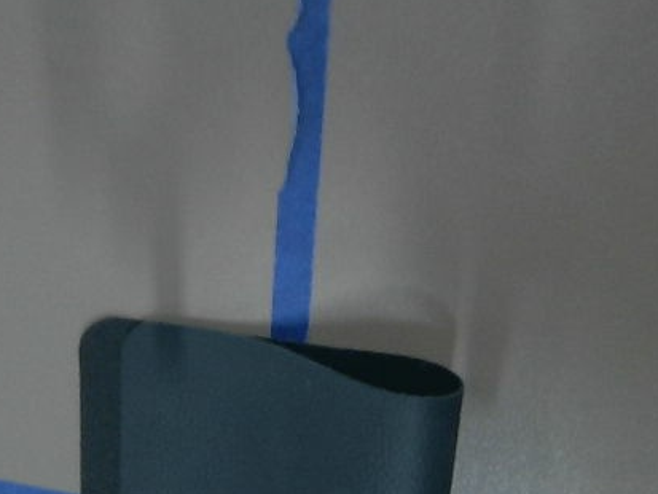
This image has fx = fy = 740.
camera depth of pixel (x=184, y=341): 19.8 cm
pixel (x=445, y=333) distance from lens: 19.2 cm
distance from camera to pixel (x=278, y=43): 17.9 cm
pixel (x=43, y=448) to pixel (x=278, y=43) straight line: 14.0 cm
